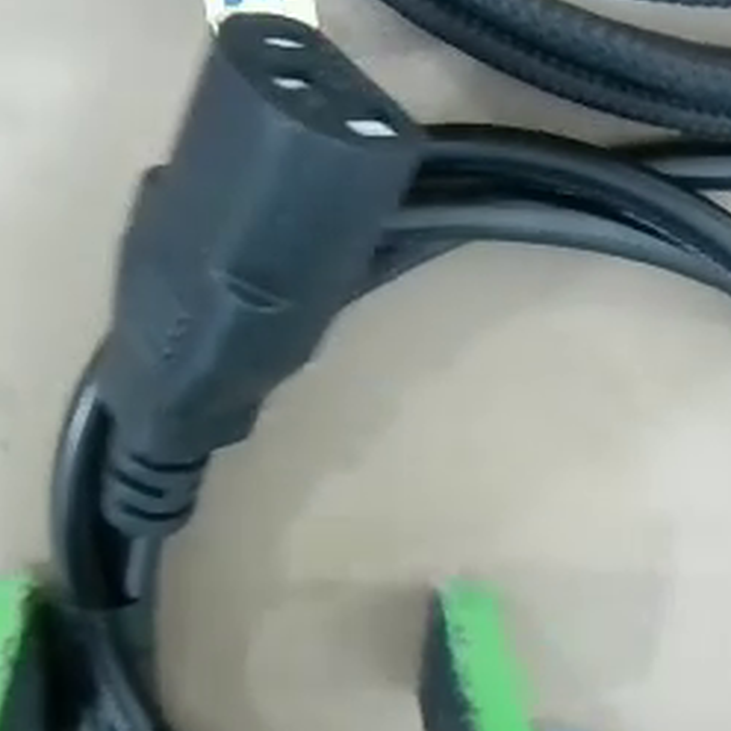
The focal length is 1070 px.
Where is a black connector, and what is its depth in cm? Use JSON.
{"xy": [254, 231], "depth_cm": 9.0}
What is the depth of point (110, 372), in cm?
10.8
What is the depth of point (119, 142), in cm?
12.8
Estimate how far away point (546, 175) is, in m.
0.13
